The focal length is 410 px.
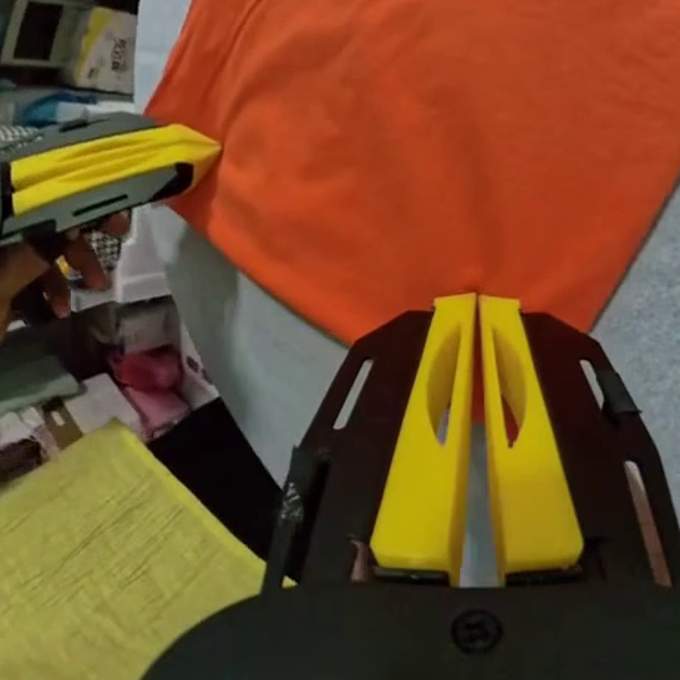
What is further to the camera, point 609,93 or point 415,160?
point 415,160

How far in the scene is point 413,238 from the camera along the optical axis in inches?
10.37

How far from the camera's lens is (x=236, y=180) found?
343mm

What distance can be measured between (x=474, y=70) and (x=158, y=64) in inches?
16.43

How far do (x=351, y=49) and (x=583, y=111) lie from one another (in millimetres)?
169

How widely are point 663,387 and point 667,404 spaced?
0.013 metres

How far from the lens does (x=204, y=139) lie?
0.354m

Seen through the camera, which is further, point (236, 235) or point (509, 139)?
point (236, 235)

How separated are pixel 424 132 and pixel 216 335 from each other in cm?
31.1

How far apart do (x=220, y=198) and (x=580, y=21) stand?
0.313 metres

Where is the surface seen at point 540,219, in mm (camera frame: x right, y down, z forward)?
(113, -71, 209)

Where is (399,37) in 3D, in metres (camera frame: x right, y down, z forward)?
(0.024, -0.199, 0.228)

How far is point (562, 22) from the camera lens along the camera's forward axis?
166 mm

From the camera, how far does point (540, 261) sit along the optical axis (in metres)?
0.216

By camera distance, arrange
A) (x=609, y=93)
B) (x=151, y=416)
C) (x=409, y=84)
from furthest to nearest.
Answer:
(x=151, y=416)
(x=409, y=84)
(x=609, y=93)

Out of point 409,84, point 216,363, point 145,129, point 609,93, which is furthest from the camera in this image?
point 216,363

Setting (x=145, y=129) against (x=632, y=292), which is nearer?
(x=632, y=292)

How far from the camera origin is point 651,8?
13.2cm

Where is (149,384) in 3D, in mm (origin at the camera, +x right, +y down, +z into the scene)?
(-1433, 326, 3004)

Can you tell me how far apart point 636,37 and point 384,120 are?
0.168 metres

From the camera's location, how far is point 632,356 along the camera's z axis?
0.207 meters

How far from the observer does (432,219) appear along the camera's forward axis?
0.822 ft

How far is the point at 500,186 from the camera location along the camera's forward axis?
0.217 metres
